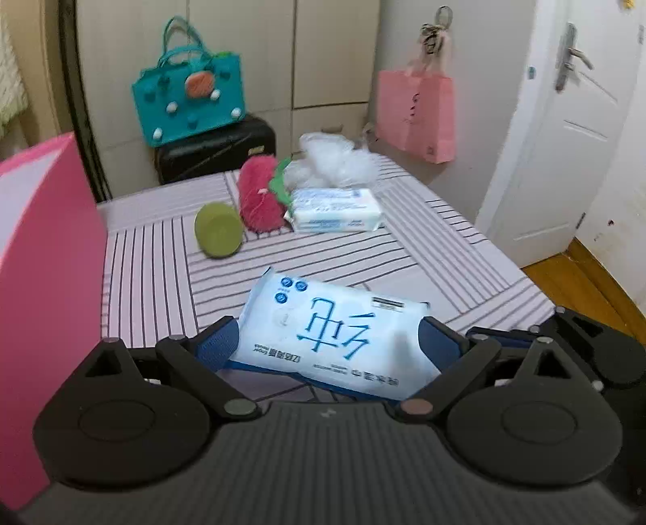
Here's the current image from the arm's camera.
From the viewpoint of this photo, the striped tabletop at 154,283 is 20.8 cm away.
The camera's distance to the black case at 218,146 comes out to 74.0 cm.
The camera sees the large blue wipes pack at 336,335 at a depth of 17.3 cm.
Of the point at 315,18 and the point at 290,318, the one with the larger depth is the point at 315,18.
